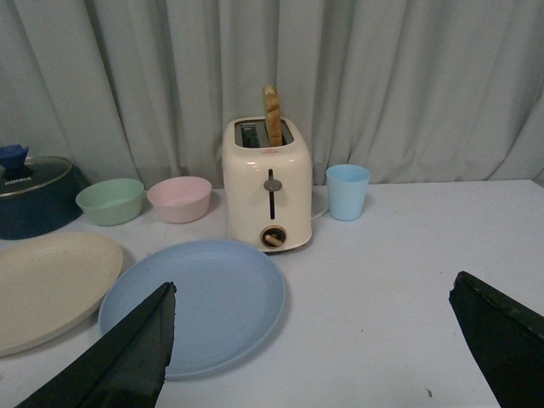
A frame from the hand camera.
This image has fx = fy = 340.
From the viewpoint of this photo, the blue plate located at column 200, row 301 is 44.6 centimetres away.
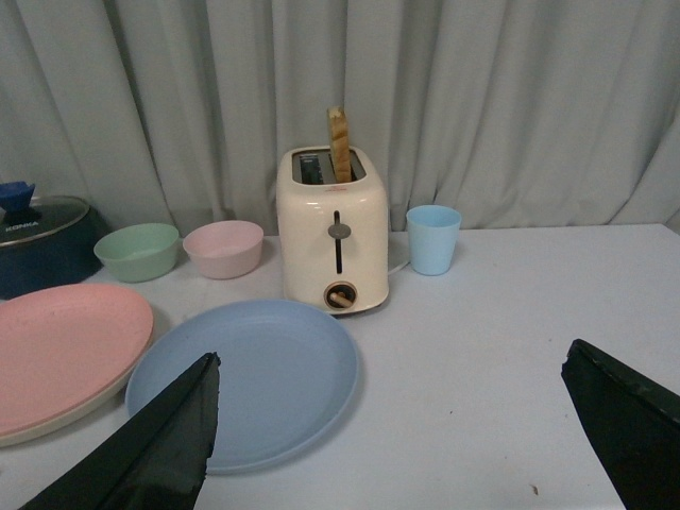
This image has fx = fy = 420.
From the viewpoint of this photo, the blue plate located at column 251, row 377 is 44.6 centimetres away.
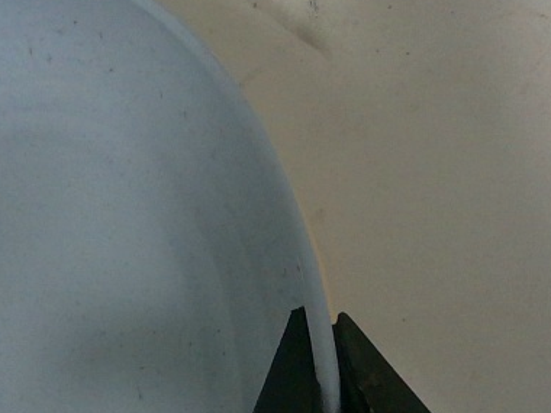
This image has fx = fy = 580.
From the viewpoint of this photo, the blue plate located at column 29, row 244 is 15.1 centimetres away.
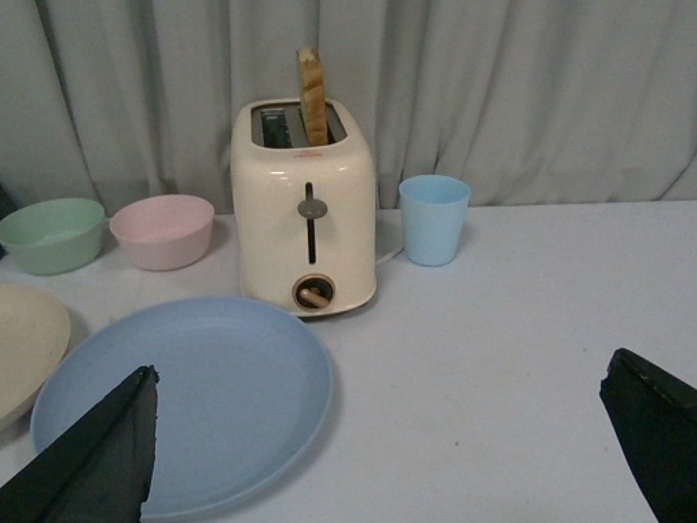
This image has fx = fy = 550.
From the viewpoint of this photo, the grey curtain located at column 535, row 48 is 61.4 centimetres away.
